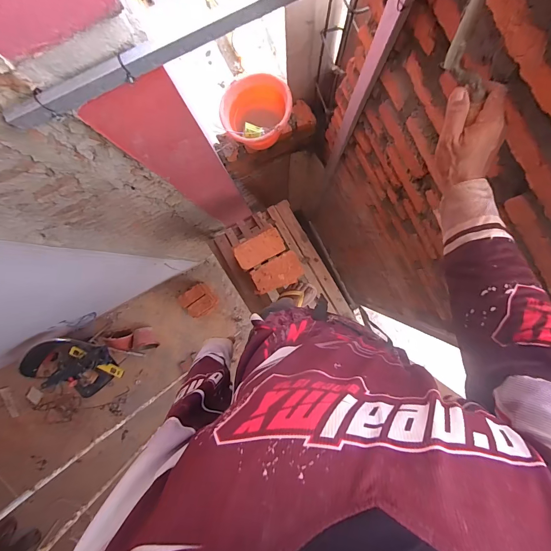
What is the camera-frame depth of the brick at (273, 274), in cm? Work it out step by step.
Edges: (254, 285), (301, 262)
Physical size across the line of sight ≈ 22.5 cm
Size in the image = √((301 - 254)² + (285 - 262)²) = 52 px
Focal length ≈ 320 px
Depth = focal length × physical size / size in the image = 320 × 22.5 / 52 = 138.5 cm
